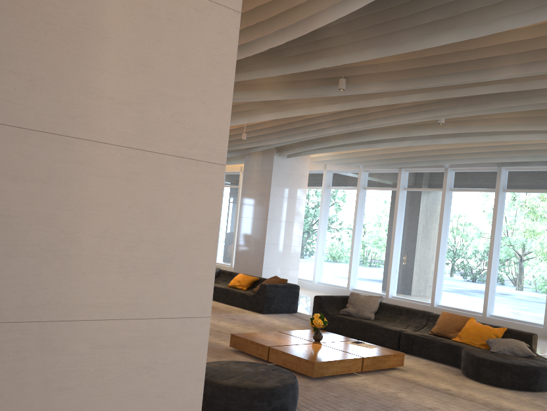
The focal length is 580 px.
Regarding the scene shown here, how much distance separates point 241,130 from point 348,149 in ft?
8.22

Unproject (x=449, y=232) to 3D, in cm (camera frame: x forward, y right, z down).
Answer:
(1376, 420, 64)

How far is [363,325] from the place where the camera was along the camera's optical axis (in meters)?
9.02

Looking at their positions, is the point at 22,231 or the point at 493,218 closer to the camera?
the point at 22,231

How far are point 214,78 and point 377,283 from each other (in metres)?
13.5

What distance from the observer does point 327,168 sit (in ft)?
55.4

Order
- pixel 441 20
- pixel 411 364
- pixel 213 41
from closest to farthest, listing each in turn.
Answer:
pixel 213 41 → pixel 441 20 → pixel 411 364

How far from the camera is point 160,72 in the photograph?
7.26ft

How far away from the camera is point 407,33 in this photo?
5.69m

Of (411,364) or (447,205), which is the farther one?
(447,205)

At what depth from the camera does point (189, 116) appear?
230 cm

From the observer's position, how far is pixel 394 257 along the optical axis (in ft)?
48.4

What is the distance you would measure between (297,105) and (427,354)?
433 cm

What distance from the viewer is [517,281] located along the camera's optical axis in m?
12.3

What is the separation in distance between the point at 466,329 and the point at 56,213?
7237mm

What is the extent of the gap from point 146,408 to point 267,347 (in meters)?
4.85

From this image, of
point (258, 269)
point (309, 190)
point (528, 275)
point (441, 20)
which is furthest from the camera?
point (309, 190)

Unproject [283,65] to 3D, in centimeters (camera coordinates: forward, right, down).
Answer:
(706, 12, -166)

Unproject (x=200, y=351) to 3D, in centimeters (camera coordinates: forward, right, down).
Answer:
(236, -30, 59)

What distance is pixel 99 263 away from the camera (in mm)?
2083

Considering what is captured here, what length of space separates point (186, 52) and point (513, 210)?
11.7 metres

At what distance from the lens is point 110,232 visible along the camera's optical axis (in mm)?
2107
